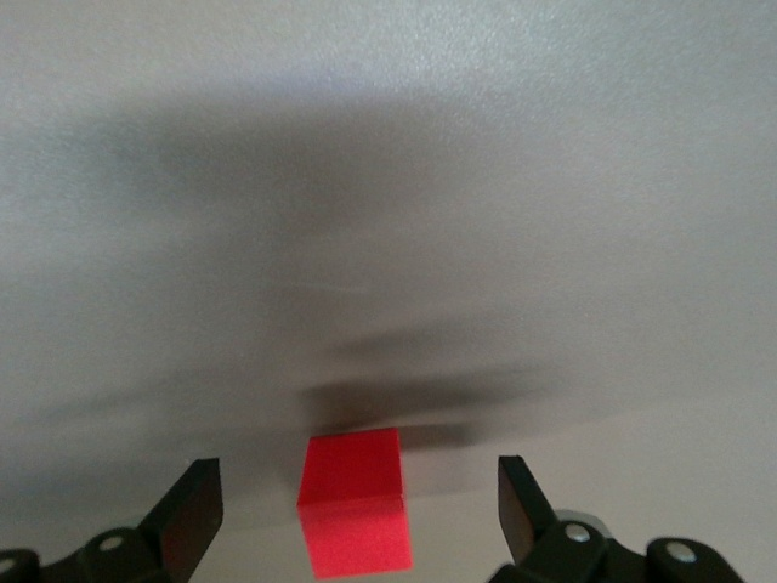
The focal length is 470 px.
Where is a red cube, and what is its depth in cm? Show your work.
Pixel: (353, 516)
Edges: (298, 510), (404, 499)
Apparent size = √((404 - 298)² + (510 - 499)²) = 107 px
Actual size ≈ 3.5 cm
Distance from the camera = focal length · actual size / apparent size = 470 · 3.5 / 107 = 15.4 cm
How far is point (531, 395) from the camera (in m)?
0.18
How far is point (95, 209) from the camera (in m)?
0.15
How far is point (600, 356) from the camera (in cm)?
17.3
